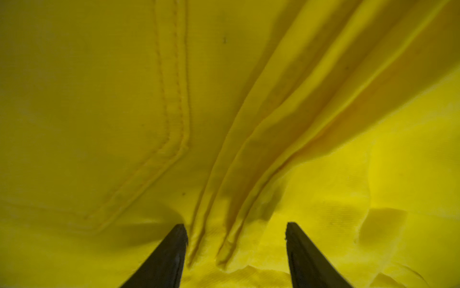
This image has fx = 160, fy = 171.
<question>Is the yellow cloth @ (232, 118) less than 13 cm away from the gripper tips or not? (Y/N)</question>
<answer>Y.</answer>
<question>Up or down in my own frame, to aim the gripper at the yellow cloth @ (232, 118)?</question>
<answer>Up.</answer>
